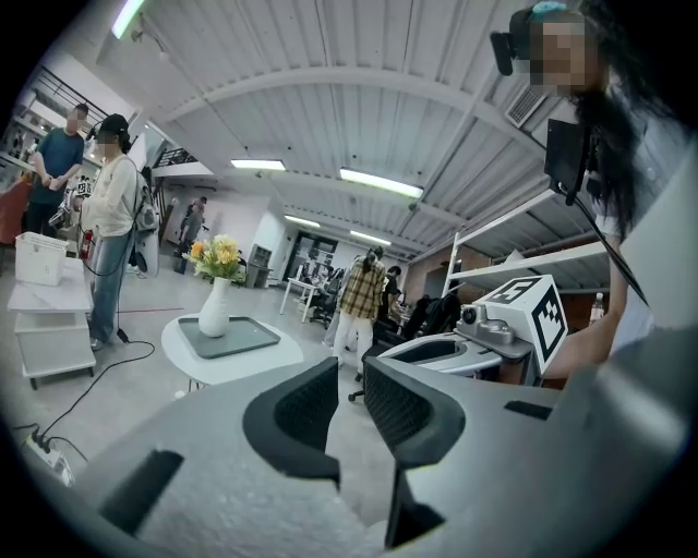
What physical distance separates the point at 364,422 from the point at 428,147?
3.038 m

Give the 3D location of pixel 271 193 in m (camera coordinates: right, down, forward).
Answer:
(-2.297, -2.485, 4.309)

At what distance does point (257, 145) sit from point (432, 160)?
2.995 meters

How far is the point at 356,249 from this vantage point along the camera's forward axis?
5.177 meters

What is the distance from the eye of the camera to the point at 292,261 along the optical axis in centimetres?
502.0

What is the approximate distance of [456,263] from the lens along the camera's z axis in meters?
1.834

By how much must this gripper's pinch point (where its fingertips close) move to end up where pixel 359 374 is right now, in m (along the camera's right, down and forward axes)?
(0.116, 1.091, 1.661)

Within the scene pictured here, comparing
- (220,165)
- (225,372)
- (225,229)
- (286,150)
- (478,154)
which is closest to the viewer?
(225,372)

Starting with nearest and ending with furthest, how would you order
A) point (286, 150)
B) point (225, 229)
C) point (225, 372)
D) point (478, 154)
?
1. point (225, 372)
2. point (478, 154)
3. point (286, 150)
4. point (225, 229)

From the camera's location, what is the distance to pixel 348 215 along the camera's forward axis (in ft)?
15.031

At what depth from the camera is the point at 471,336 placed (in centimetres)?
15.1

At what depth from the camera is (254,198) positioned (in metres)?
4.439

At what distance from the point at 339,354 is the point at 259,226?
4.308m

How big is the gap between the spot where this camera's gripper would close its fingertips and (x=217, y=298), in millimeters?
543

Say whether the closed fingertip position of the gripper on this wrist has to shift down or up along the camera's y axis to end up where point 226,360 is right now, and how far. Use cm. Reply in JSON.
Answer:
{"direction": "down", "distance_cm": 18.3}

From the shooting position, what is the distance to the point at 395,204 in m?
3.006

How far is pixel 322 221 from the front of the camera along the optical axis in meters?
4.940

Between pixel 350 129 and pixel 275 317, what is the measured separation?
10.708 ft

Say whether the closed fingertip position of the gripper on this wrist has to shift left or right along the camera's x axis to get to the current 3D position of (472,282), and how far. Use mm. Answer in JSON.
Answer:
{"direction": "right", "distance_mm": 1383}

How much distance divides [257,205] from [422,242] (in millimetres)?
5178

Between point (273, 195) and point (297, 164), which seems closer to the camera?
point (297, 164)

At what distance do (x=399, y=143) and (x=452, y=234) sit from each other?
2292 millimetres

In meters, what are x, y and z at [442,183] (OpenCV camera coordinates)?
(1.477, -1.484, 2.199)

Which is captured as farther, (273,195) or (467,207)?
(273,195)

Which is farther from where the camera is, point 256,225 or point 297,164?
point 256,225

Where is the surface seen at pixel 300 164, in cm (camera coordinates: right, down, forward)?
(-93.0, -218.8, 274.8)

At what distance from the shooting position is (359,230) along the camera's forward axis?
4904 millimetres
